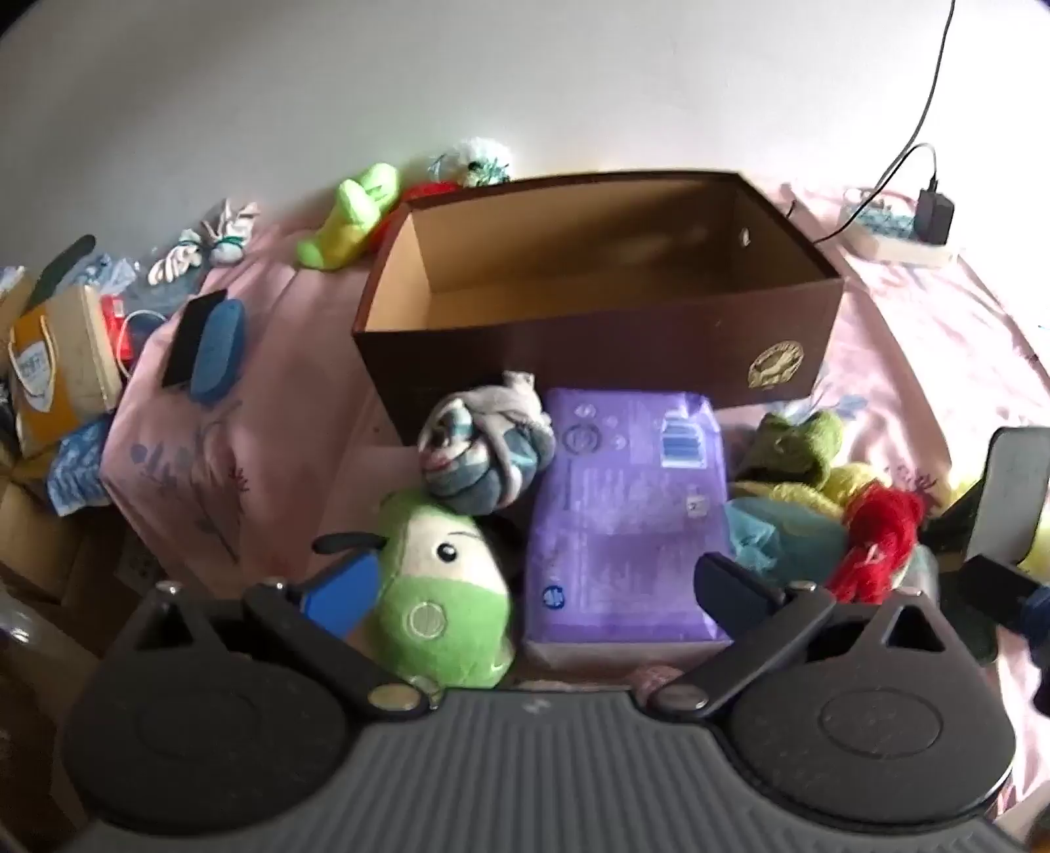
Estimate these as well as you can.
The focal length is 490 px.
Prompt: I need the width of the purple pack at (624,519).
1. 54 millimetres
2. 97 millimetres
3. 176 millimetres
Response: 2

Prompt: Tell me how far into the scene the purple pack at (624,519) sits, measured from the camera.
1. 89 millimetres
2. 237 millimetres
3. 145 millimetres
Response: 2

